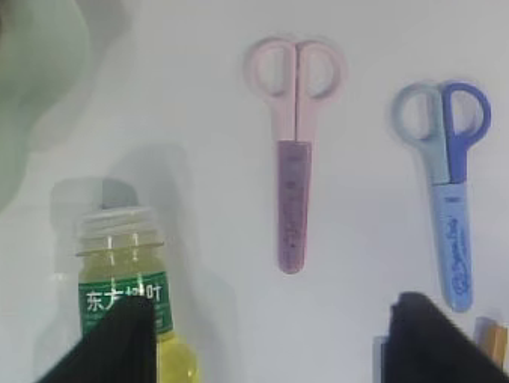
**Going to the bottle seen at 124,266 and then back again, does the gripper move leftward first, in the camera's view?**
yes

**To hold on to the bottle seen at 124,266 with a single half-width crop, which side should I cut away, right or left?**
right

